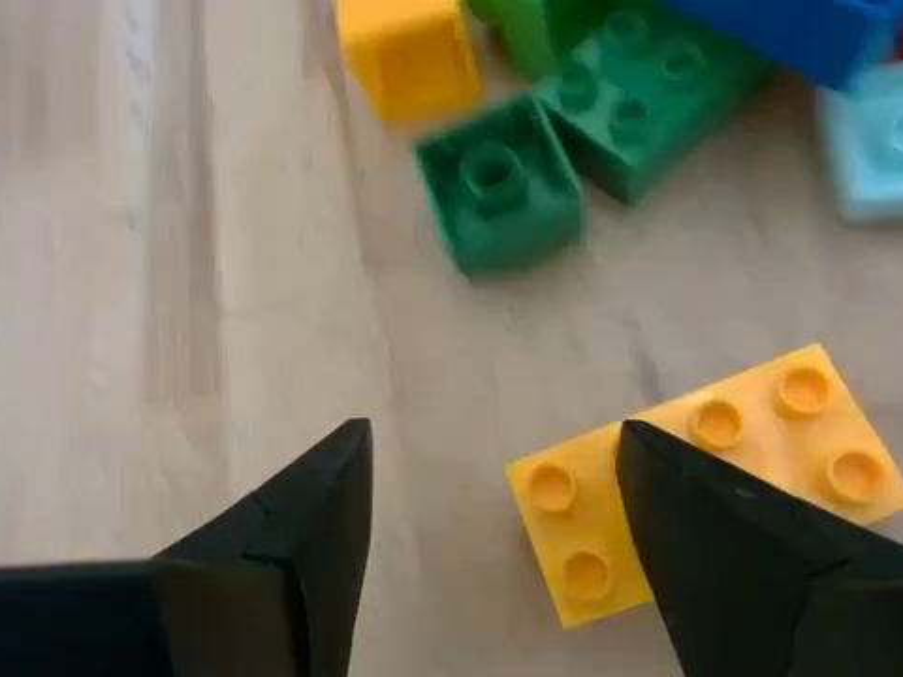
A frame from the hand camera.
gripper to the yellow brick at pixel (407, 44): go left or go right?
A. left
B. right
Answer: A
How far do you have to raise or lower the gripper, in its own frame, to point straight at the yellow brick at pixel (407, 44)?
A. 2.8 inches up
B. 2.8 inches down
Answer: A
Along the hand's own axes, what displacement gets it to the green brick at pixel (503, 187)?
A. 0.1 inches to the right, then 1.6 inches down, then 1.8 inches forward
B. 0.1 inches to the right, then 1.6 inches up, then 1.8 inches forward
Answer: B
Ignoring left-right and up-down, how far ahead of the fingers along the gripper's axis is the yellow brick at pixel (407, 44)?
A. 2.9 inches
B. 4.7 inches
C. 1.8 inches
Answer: A
